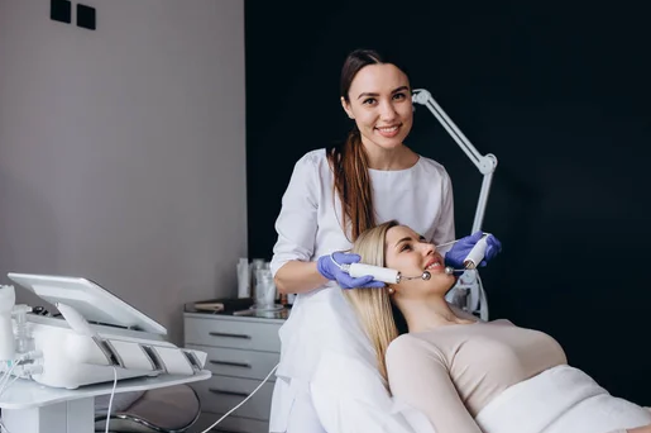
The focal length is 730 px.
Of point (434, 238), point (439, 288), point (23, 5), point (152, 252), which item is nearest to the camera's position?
point (439, 288)

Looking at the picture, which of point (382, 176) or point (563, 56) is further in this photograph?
point (563, 56)

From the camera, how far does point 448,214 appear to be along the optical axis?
189 cm

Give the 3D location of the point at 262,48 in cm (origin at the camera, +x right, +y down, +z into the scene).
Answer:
(-29, -77, 333)

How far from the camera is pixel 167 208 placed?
2942 millimetres

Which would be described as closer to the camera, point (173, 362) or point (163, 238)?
point (173, 362)

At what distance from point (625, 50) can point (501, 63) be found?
1.43 ft

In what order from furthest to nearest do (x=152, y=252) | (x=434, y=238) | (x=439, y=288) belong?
(x=152, y=252) > (x=434, y=238) > (x=439, y=288)

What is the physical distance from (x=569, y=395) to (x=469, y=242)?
0.43 metres

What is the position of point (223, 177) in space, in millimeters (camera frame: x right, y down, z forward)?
(-450, -170, 3223)

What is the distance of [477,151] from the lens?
2.50 metres

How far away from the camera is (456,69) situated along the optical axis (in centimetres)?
278

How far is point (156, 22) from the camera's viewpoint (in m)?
2.92

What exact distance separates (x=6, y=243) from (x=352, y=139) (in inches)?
49.5

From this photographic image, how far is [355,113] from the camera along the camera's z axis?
1.70 meters

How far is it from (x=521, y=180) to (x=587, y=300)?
18.9 inches

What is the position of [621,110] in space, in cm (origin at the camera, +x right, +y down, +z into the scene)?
(101, -36, 245)

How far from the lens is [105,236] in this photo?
2680 mm

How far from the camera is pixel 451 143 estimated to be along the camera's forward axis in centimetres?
281

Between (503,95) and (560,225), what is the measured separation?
0.52m

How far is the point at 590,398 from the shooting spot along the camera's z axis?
134 cm

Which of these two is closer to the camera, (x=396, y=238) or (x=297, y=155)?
(x=396, y=238)

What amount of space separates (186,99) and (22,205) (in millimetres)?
887
